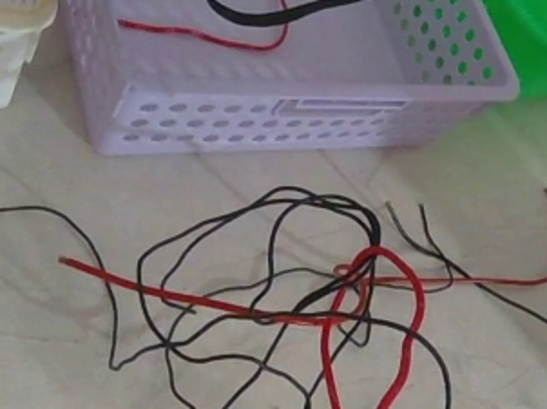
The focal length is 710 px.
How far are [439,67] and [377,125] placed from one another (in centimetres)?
9.1

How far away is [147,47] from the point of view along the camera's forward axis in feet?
1.39

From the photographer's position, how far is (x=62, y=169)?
36.7 cm

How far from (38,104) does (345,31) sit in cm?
22.7

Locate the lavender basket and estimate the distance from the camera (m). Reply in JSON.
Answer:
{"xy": [278, 114], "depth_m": 0.368}

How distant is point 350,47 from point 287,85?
0.17m

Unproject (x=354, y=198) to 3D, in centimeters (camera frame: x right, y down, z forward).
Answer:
(5.1, -0.4, 44.4)

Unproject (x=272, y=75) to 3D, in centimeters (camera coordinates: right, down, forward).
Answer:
(0.0, -8.3, 45.8)

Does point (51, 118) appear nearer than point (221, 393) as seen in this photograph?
No

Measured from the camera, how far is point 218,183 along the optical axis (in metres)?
0.41

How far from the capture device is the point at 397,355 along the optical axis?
0.41m

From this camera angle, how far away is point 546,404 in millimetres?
437

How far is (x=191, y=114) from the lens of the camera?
0.34m

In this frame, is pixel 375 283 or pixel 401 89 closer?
pixel 401 89

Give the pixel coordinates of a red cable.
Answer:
(223, 42)

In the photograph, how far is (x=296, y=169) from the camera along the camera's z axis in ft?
1.43

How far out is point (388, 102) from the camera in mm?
386

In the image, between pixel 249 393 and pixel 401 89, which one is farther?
pixel 401 89

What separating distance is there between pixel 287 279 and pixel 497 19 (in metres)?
0.22
